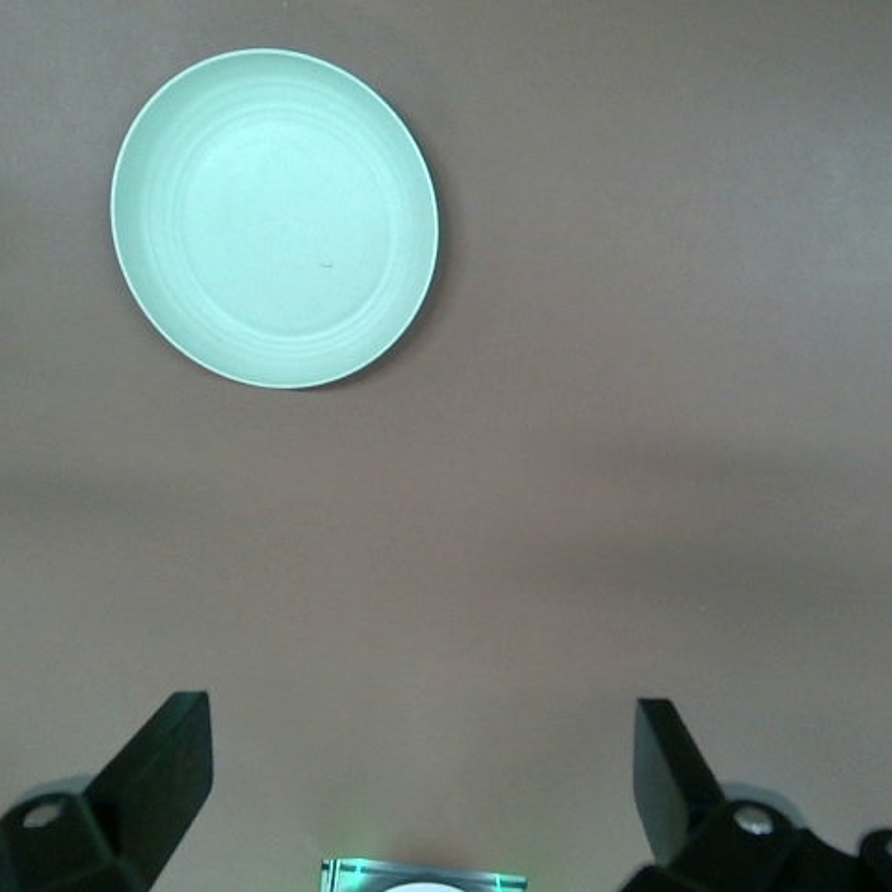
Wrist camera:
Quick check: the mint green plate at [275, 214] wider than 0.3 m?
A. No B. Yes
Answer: A
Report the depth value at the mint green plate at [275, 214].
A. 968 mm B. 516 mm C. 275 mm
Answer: B
